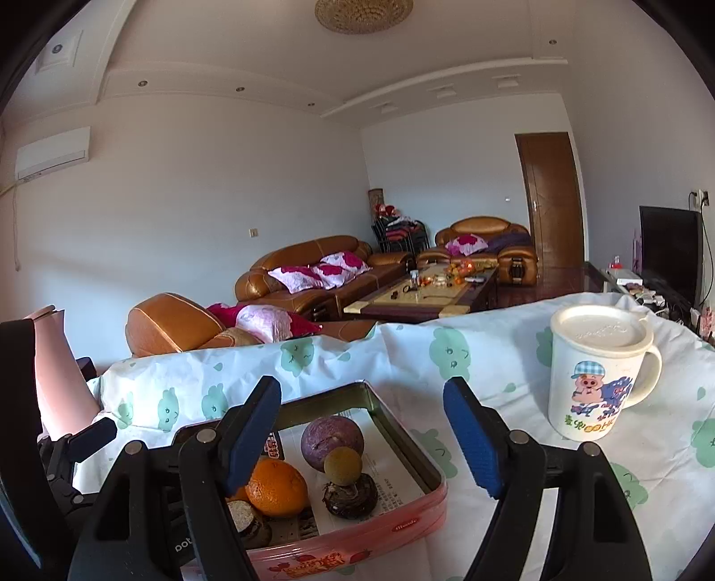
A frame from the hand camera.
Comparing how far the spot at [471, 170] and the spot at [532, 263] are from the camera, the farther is the spot at [471, 170].
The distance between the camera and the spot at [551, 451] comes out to 0.07 metres.
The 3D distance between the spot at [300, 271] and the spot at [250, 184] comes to 1.23 metres.
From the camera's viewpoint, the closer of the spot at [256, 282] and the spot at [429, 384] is the spot at [429, 384].
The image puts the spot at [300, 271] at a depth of 2.53 metres.
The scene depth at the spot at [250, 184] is 2.67 metres.
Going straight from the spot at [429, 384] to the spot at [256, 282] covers 2.46 metres.
